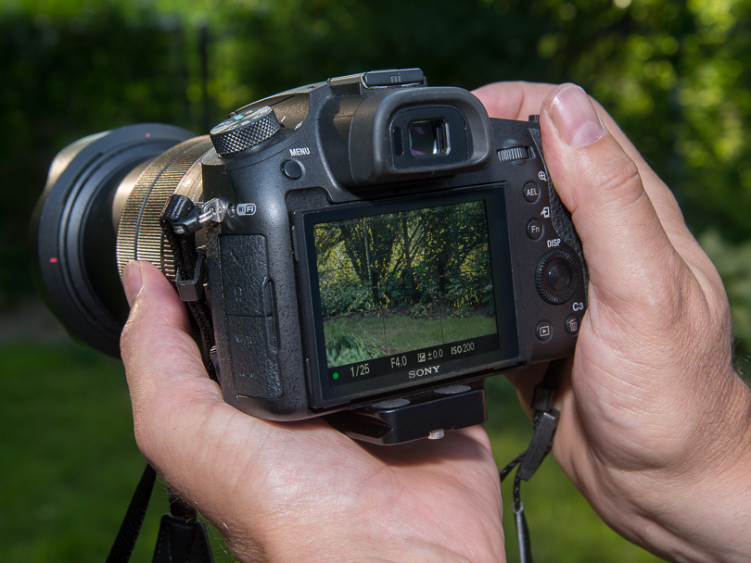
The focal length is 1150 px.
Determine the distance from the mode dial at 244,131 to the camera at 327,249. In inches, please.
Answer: ~1.7in.
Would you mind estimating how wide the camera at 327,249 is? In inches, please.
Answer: ~4.2in.
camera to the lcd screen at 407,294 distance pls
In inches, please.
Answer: ~14.5in.
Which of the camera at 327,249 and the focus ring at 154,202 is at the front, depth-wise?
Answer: The camera.
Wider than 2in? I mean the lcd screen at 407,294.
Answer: Yes.
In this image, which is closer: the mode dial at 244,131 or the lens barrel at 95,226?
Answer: The mode dial.
